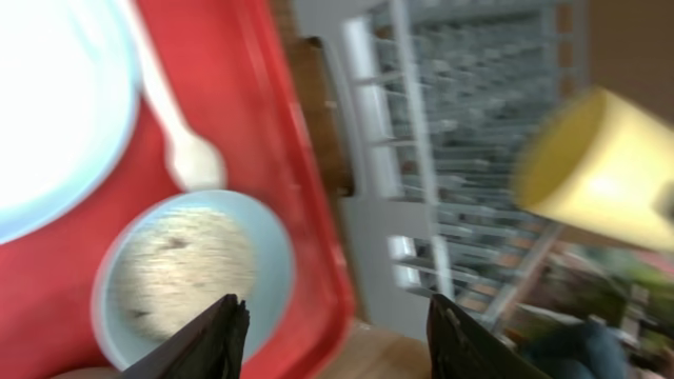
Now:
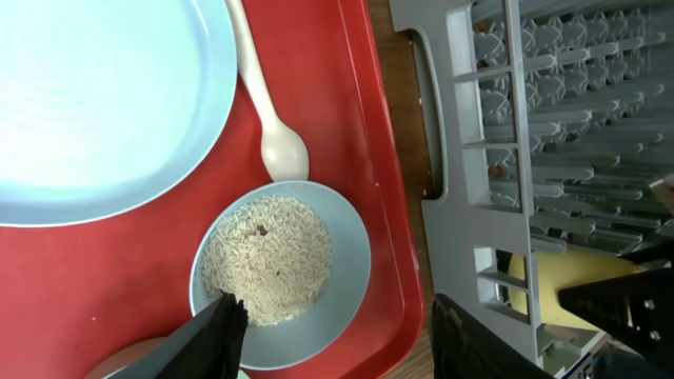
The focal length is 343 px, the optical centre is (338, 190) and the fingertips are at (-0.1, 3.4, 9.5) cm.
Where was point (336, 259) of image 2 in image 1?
[259, 264]
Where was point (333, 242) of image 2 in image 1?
[254, 248]
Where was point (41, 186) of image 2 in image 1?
out of view
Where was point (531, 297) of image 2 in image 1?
[440, 277]
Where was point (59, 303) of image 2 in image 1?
out of view
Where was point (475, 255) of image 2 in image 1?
[389, 244]
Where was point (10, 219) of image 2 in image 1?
out of view
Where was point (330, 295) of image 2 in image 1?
[256, 300]
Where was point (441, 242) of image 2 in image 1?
[361, 235]
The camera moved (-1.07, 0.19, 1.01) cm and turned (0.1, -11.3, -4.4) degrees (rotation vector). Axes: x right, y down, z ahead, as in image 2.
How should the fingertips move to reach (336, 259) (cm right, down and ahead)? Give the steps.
In image 1: (259, 264)
Lens distortion: small
Corrected for the turn = (259, 264) rotated by (-0.1, 11.3, 4.4) degrees = (323, 259)
Disparity in x = 323 - 336 = -13 px
Pixels from centre = 323 - 338 = -15 px
Depth = (focal length × move right - pixels from centre × move ahead) / disparity = (343 × (-1.07) - (-15) × 1.01) / (-13) = (-367.01 - (-15.15)) / (-13) = -351.86 / (-13) = 27.1 cm
Right of the camera = (x - centre x) × depth / focal length = (336 - 338) × 27.1 / 343 = -0.2 cm
Down from the camera = (y - centre y) × depth / focal length = (259 - 190) × 27.1 / 343 = 5.5 cm
From the fingertips = (right, down, depth) - fingertips = (-0.2, 5.5, 27.1) - (-0.1, 3.4, 9.5) = (-0.1, 2.1, 17.6) cm
Would closing now pinch that exact spot? no
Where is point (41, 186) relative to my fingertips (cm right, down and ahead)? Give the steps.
In image 1: out of view, so can't triangulate
Estimated depth ≈ 18.4 cm
Right of the camera ≈ -16.2 cm
Down from the camera ≈ -0.2 cm
From the fingertips = (right, down, depth) - fingertips = (-16.2, -0.2, 18.4) - (-0.1, 3.4, 9.5) = (-16.1, -3.6, 8.9) cm
Would closing now pinch that exact spot? no
